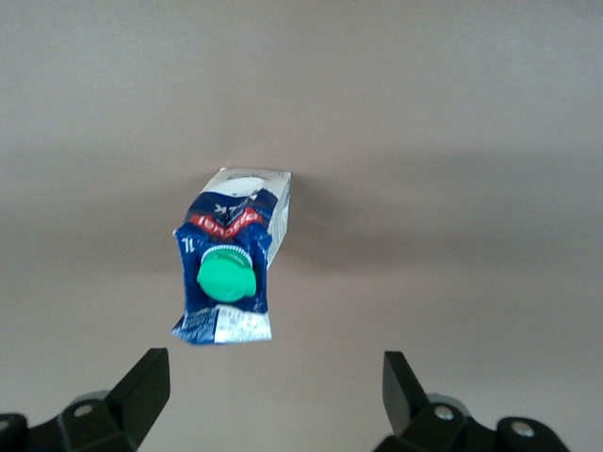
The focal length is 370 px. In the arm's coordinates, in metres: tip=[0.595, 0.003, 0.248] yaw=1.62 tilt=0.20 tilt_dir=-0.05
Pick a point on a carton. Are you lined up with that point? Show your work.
Carton: at (233, 267)
Going straight down, the gripper lands at: (295, 211)
Gap right in the image ~ -0.029 m
Gap up in the image ~ 0.022 m (measured in the arm's xy plane; from this camera angle, the point appears below the landing spot)
Image right, in the arm's axes = (cos(yaw), sin(yaw)) = (cos(1.62), sin(1.62)) = (-0.049, 0.999)
Image up, in the arm's axes = (-sin(yaw), cos(yaw)) = (-0.999, -0.049)
Move = gap right * image right + gap up * image up = -0.029 * (-0.049, 0.999) + 0.022 * (-0.999, -0.049) = (-0.021, -0.030) m
New position = tip + move = (0.595, 0.003) + (-0.021, -0.030) = (0.574, -0.027) m
Length of the move = sqrt((-0.021)**2 + (-0.030)**2) = 0.037 m
Lined up (within 0.02 m)? 0.037 >= 0.02, so no
